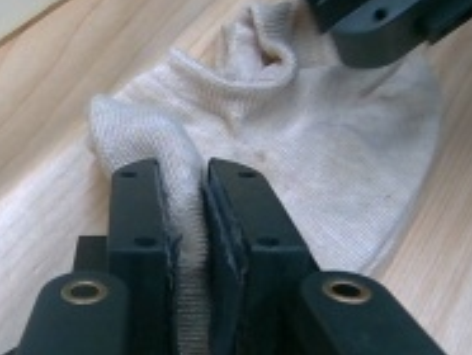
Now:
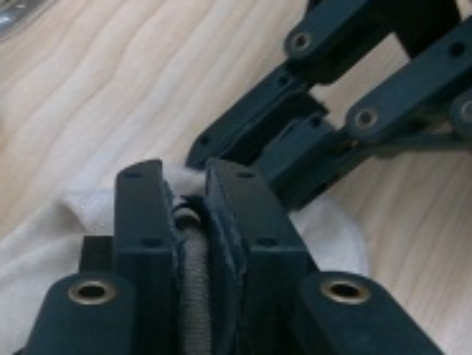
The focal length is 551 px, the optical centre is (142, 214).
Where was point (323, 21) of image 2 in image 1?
out of view
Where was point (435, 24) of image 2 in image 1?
out of view
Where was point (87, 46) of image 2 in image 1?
out of view
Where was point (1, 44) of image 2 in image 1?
out of view
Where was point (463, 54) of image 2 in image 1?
out of view
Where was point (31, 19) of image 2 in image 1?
out of view
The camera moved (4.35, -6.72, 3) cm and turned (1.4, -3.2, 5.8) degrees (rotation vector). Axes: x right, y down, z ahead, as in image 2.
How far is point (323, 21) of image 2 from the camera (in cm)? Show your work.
In image 1: out of view, so can't triangulate
Depth ≈ 14.3 cm
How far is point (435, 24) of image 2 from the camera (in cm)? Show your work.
In image 1: out of view, so can't triangulate
Depth ≈ 15.2 cm
